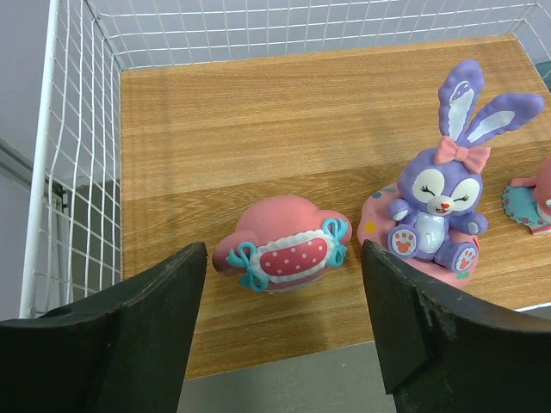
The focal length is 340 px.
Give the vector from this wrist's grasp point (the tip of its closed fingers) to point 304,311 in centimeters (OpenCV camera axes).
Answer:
(1.1, 3.2, 1.7)

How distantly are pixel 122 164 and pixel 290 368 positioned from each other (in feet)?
1.50

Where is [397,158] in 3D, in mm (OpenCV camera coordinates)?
(72, -29, 205)

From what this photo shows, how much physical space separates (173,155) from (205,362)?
0.11 metres

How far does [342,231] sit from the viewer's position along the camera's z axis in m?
0.14

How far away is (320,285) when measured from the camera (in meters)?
0.17

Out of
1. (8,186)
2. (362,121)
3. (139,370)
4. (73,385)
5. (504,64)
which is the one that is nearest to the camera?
(73,385)

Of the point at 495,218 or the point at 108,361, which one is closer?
the point at 108,361

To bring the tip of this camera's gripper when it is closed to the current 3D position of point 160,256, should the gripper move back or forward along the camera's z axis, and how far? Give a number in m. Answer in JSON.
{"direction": "forward", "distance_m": 0.024}

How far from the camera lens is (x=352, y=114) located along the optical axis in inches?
8.52

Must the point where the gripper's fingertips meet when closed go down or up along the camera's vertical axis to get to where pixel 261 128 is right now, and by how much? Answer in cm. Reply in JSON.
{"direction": "up", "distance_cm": 6.8}

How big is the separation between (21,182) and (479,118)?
0.67m

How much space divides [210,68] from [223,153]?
0.07 metres

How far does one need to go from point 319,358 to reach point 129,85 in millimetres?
487

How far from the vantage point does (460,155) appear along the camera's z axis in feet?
0.47

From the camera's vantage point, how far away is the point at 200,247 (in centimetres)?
14.5

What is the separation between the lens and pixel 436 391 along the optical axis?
2.95 inches

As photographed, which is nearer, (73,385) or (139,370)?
(73,385)

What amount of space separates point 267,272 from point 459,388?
0.07 m

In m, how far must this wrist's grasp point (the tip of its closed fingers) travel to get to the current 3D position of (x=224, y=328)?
0.05

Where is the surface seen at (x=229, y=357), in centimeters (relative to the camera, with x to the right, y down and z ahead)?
(-2.4, 7.1, 15.7)

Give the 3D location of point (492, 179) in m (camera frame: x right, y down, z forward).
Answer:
(0.130, -0.017, 0.203)

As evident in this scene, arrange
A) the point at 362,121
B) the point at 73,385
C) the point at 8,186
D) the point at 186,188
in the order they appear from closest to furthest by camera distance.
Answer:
the point at 73,385 → the point at 186,188 → the point at 362,121 → the point at 8,186

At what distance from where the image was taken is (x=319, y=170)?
199 mm

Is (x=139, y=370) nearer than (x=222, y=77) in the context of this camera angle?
Yes

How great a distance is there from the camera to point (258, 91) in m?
0.22

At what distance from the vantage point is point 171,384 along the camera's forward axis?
10.7cm
